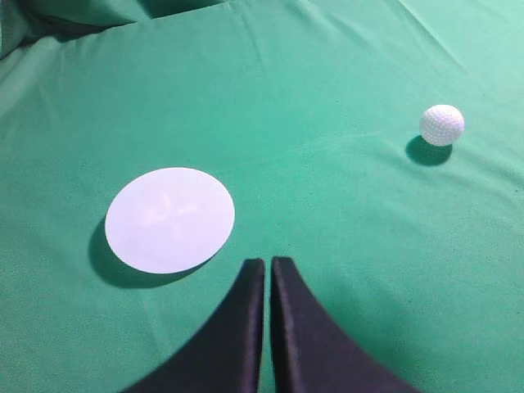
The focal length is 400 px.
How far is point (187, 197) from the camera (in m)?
0.393
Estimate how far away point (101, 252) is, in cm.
37.1
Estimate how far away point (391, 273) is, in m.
0.327
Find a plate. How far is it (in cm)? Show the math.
Pixel: (169, 219)
Opposite edges: (105, 221), (233, 221)
Size in pixels = 233 − 105 = 128 px
Actual size ≈ 11.9 cm
Depth = focal length × actual size ÷ size in pixels = 400 × 11.9 ÷ 128 = 37.2 cm
